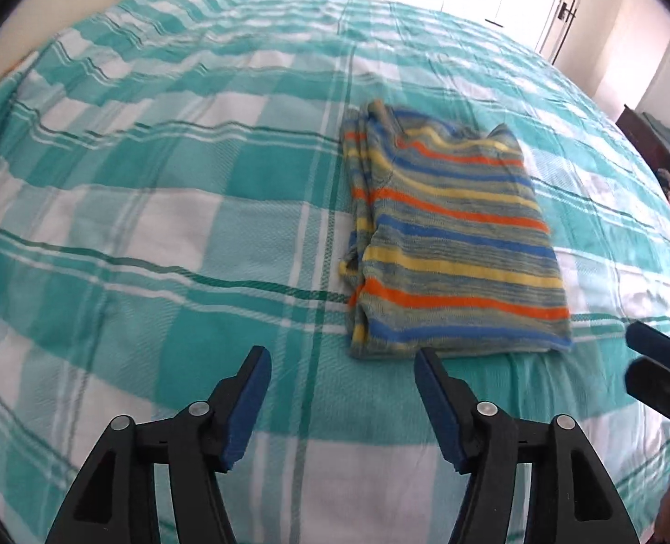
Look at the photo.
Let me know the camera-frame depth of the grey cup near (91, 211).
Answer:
No grey cup in this image.
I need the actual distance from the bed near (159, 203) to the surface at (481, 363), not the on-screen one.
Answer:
Approximately 25.6cm.
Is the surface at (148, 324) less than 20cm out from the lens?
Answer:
Yep.
